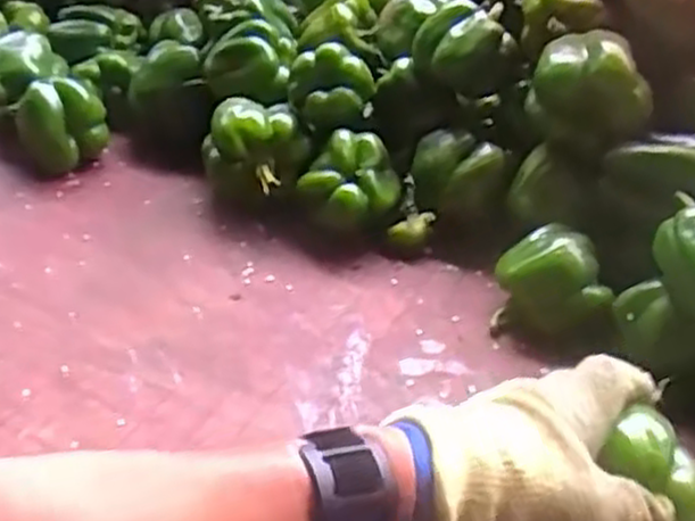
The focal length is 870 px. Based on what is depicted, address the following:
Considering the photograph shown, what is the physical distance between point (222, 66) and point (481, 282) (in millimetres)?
283

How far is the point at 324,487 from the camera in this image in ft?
1.164

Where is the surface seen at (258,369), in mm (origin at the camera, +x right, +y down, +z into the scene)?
(-59, 72, 584)

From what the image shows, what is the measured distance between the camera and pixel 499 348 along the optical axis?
61.6 cm

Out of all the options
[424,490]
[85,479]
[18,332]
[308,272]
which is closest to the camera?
[85,479]

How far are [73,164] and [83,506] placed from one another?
513mm

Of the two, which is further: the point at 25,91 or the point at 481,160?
the point at 25,91

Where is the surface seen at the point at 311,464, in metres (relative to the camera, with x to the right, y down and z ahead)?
(-0.015, 0.084, 0.359)

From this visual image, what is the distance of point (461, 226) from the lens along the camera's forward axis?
0.692 metres

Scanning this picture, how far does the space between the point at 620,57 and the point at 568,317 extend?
18.8 cm

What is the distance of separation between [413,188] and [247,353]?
19.7cm

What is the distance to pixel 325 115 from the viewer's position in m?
0.719

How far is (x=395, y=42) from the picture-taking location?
0.767 m

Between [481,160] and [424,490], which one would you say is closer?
[424,490]

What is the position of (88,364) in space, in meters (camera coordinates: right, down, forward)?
(-0.168, 0.067, 0.572)

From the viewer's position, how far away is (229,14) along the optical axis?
0.794 m

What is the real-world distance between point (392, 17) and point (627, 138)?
0.259 meters

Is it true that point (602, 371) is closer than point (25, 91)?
Yes

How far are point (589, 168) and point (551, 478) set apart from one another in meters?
0.306

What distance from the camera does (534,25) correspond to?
68.4 cm

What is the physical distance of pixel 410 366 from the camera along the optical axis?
59.9cm

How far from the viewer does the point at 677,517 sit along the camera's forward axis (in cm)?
44.1

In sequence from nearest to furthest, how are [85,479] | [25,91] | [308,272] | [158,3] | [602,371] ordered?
1. [85,479]
2. [602,371]
3. [308,272]
4. [25,91]
5. [158,3]
